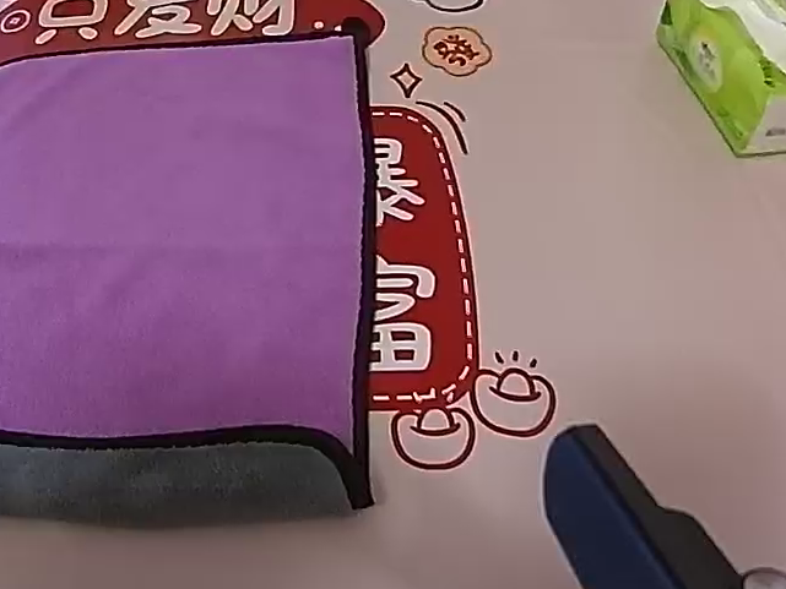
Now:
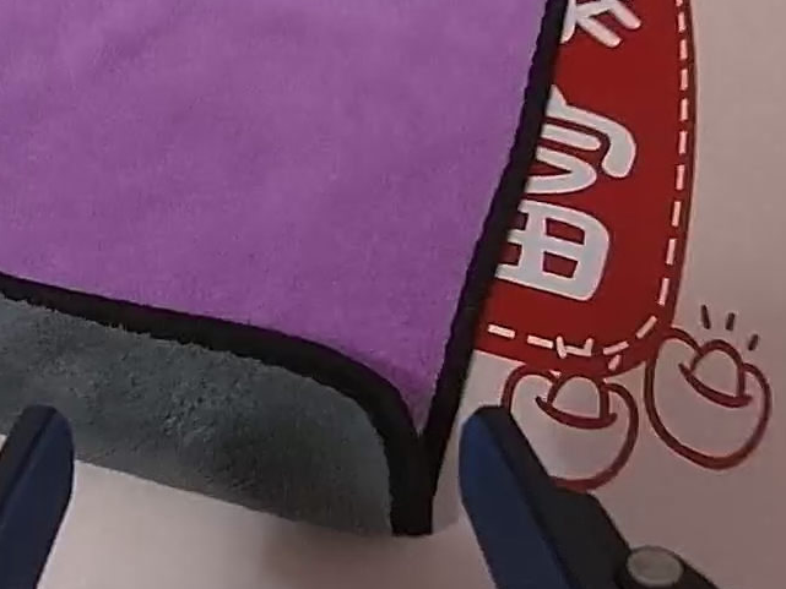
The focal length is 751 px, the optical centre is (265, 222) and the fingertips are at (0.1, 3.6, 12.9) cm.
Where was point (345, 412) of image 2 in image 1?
[310, 454]
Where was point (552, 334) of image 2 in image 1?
[410, 392]
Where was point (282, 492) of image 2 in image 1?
[285, 506]
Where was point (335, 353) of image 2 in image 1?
[294, 427]
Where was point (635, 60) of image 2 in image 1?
[425, 224]
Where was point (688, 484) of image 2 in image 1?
[513, 448]
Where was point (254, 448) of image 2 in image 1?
[265, 486]
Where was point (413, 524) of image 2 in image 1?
[361, 501]
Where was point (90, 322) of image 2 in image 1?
[153, 449]
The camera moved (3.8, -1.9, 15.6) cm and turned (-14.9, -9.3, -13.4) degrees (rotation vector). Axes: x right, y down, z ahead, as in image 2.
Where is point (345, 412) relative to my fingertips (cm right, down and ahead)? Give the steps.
Match in image 1: (310, 454)
Lens distortion: too large to triangulate
Estimated depth ≈ 17.0 cm
Right of the camera = (x − centre x) × depth / focal length = (345 − 265) × 17.0 / 751 = 1.8 cm
Down from the camera = (y − centre y) × depth / focal length = (412 − 222) × 17.0 / 751 = 4.3 cm
From the fingertips = (right, down, depth) − fingertips = (1.8, 4.3, 17.0) − (0.1, 3.6, 12.9) = (1.7, 0.7, 4.1) cm
Between the fingers? no
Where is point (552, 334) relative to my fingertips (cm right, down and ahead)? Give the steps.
Match in image 1: (410, 392)
Lens distortion: large, but it mostly cancels out here
Corrected for the turn = (410, 392) rotated by (14.9, 9.3, 13.4) degrees = (513, 242)
Shift in y = 242 − 334 = -92 px
Pixels from centre = 242 − 222 = 20 px
Depth = (focal length × move down − pixels from centre × move ahead) / shift = (751 × (-1.9) − 20 × 15.6) / (-92) = (-1426.9 − 312) / (-92) = -1738.9 / (-92) = 18.9 cm
Right of the camera ≈ 7.7 cm
Down from the camera ≈ 3.0 cm
From the fingertips = (right, down, depth) − fingertips = (7.7, 3.0, 18.9) − (0.1, 3.6, 12.9) = (7.6, -0.6, 6.0) cm
Between the fingers? no
